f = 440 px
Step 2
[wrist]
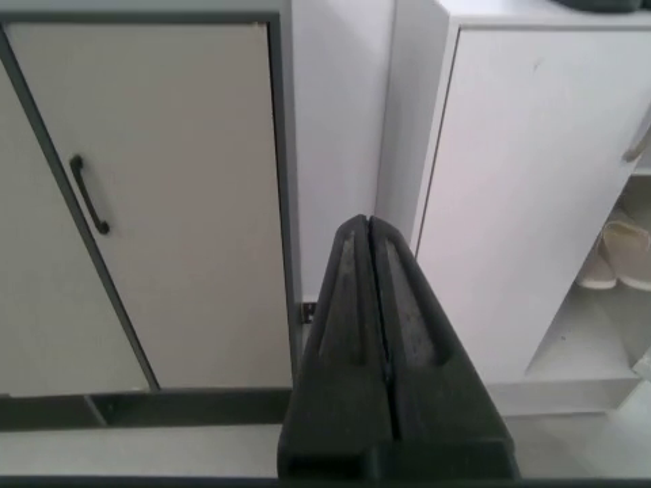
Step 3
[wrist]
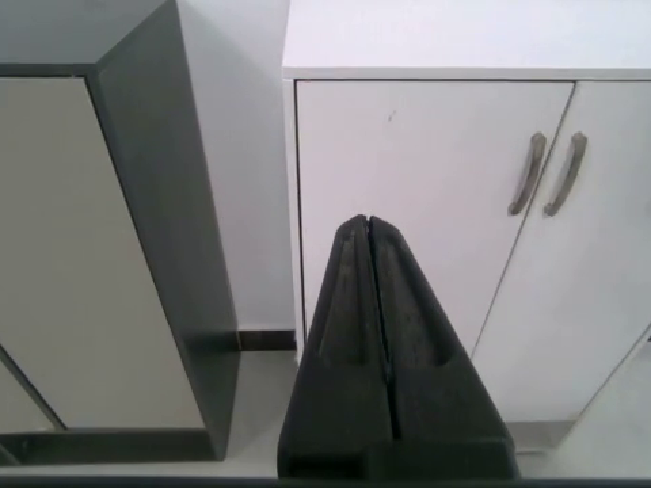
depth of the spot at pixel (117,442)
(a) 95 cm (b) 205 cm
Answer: a
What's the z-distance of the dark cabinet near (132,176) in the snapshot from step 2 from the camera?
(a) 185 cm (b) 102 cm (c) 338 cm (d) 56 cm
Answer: d
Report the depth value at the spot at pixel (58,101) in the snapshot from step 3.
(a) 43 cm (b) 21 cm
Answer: a
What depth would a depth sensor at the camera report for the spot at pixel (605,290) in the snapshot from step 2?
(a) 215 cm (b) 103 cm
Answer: b
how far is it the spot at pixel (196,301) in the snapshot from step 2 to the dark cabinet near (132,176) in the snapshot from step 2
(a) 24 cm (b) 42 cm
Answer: a
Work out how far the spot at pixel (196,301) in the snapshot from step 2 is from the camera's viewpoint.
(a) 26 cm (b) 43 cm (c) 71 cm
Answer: c
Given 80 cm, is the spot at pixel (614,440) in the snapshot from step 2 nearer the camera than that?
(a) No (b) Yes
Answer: a
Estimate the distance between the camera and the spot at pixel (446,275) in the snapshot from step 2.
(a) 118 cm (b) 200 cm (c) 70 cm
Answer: c
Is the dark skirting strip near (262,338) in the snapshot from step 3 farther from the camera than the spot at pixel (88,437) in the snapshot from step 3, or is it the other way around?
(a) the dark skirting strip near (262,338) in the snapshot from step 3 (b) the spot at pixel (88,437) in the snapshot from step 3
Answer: a
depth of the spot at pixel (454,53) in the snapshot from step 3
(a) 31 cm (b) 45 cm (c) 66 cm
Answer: b
